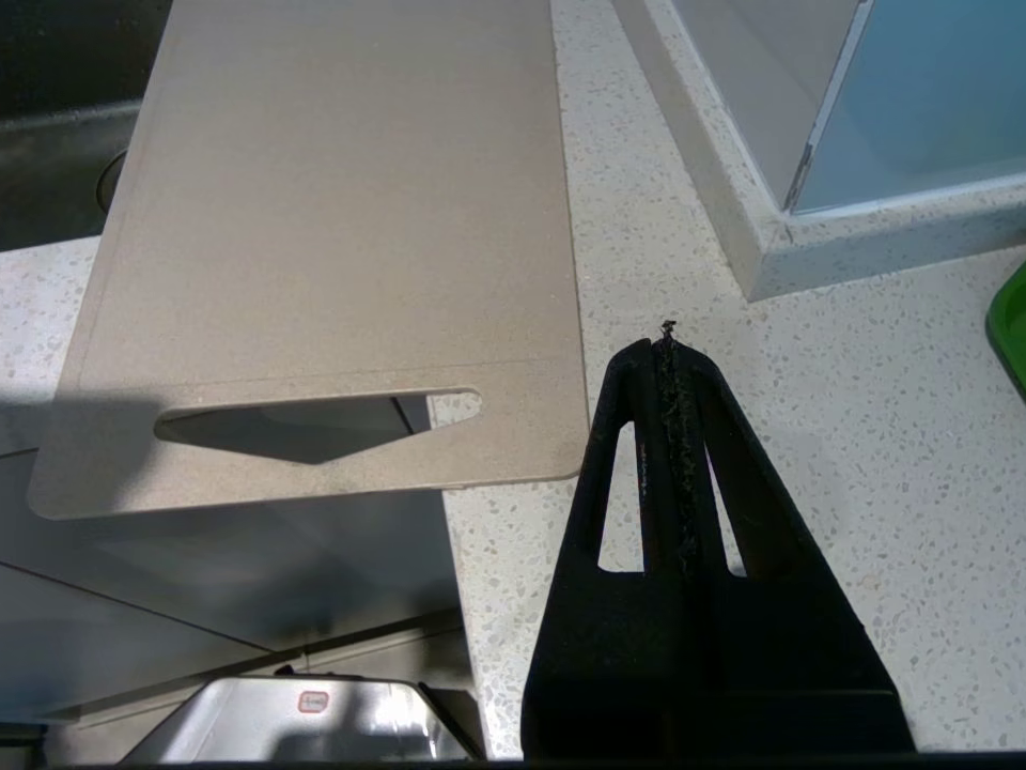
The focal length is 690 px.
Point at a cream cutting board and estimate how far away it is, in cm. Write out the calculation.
Position in the image: (336, 214)
Edges: (94, 262), (570, 223)
Size in pixels = √((570 - 94)² + (262 - 223)²) = 478 px
Actual size ≈ 25.6 cm
Depth = focal length · actual size / size in pixels = 690 · 25.6 / 478 = 37.0 cm
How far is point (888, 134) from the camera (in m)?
0.302
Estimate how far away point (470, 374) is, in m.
0.339
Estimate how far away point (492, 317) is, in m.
0.354
